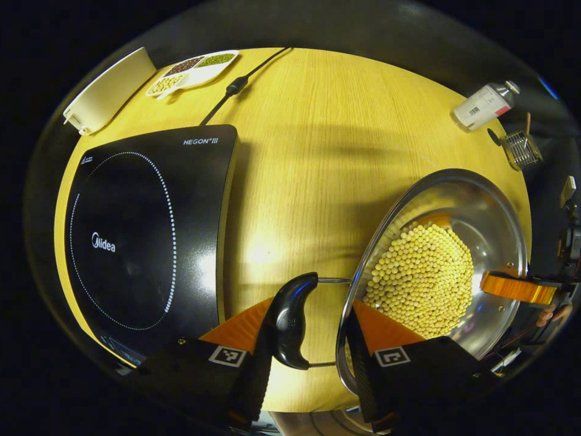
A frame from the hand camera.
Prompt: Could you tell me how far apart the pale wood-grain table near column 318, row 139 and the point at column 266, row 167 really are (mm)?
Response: approximately 70 mm

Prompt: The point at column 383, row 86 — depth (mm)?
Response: approximately 223 mm

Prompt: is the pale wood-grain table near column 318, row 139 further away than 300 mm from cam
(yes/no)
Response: no

